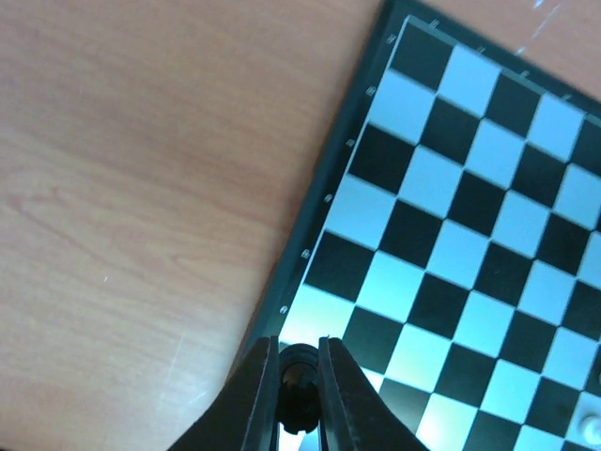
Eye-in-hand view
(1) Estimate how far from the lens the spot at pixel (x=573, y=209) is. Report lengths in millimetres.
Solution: Roughly 223 millimetres from the viewpoint.
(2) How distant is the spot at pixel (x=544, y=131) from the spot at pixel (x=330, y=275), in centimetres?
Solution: Roughly 15.7 centimetres.
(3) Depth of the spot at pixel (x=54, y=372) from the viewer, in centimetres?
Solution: I'd estimate 18.9 centimetres.
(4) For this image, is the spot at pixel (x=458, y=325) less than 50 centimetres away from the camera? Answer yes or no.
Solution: yes
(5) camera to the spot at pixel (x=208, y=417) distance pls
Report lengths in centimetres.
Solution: That's 5.6 centimetres.
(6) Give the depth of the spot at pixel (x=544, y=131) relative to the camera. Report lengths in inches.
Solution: Looks like 8.6 inches.
